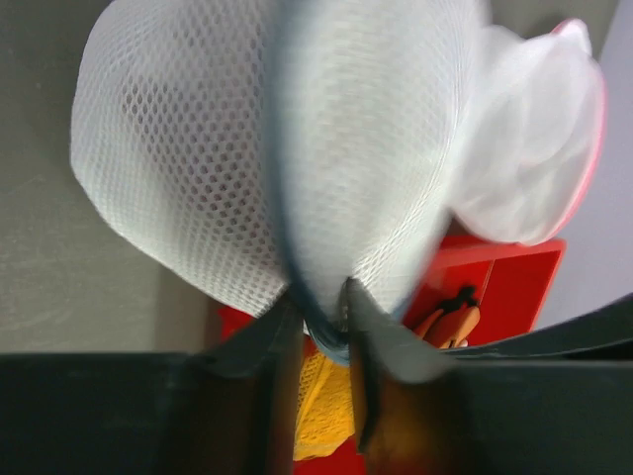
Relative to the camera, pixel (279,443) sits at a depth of 6 cm.
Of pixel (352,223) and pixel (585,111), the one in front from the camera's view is pixel (352,223).
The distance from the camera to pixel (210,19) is 12 cm.
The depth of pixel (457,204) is 33 cm.
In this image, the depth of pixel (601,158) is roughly 60 cm.
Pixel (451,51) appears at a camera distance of 15 cm.
